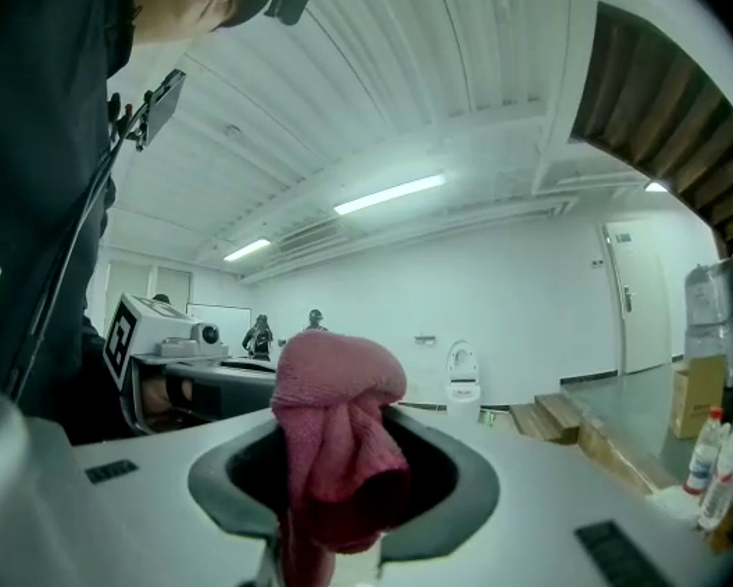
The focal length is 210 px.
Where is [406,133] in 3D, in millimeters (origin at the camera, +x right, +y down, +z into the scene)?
(393, -1468, 1687)

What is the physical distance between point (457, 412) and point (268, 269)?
4.153 m

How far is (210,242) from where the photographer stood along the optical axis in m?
3.161

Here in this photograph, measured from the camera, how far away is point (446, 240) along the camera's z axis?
302.7cm

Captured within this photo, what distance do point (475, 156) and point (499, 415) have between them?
306.7 centimetres

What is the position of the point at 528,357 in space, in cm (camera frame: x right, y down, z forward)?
(213.5, 79.9, 235.6)

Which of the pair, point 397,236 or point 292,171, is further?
point 397,236

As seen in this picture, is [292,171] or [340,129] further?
[292,171]

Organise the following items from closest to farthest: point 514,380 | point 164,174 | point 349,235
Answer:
point 164,174
point 514,380
point 349,235

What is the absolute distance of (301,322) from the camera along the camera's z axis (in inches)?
155.50

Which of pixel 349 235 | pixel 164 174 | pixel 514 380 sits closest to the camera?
pixel 164 174

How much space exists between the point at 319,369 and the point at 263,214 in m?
2.980

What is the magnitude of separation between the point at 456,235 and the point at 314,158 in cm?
218.5

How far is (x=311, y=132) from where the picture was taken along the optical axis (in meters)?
1.577

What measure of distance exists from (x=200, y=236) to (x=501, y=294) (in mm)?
4821

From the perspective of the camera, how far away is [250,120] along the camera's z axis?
4.286 ft

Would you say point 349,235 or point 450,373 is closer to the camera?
point 450,373

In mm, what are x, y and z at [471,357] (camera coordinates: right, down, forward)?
(1361, 803, 2517)

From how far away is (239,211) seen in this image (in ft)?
8.471

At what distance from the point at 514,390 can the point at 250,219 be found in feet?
14.081

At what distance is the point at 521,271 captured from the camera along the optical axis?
8.340ft

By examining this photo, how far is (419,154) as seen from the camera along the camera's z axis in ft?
5.758

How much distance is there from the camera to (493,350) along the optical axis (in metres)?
2.559
